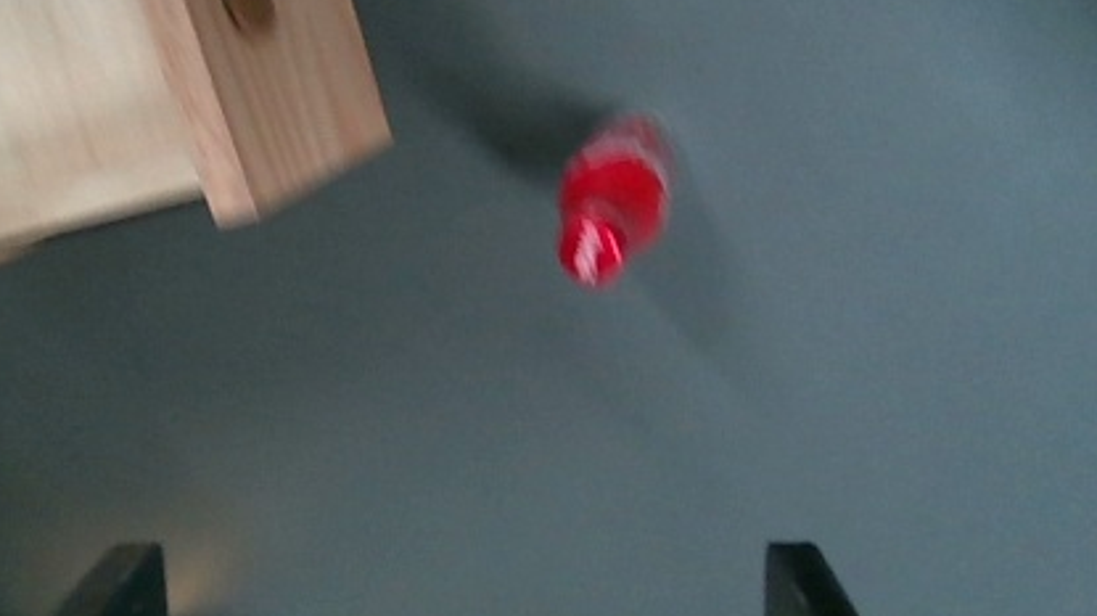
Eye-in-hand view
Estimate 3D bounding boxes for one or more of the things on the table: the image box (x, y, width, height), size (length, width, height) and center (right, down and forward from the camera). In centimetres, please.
- red bottle: [558, 116, 113, 172]; [4.8, 4.3, 18.4]; [3.8, -6.6, 50.9] cm

